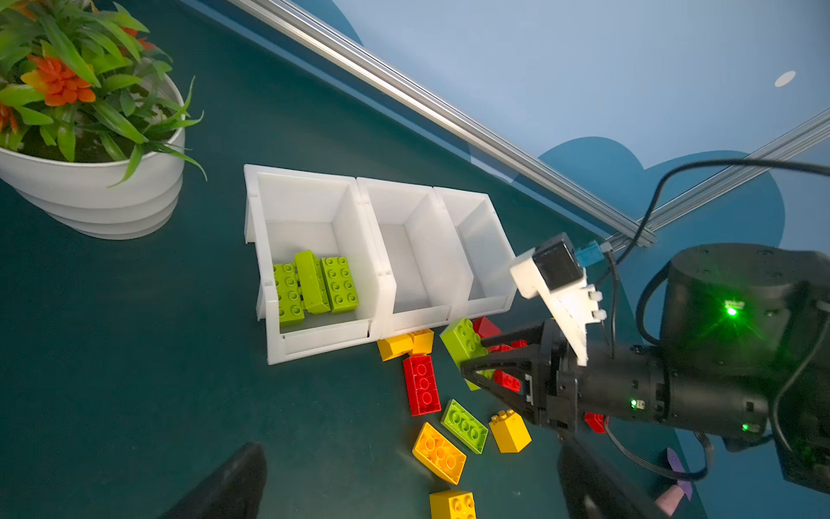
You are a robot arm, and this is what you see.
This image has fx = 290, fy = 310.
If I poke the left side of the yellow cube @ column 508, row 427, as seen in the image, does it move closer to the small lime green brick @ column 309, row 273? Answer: no
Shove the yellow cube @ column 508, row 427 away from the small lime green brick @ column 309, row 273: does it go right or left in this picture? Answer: right
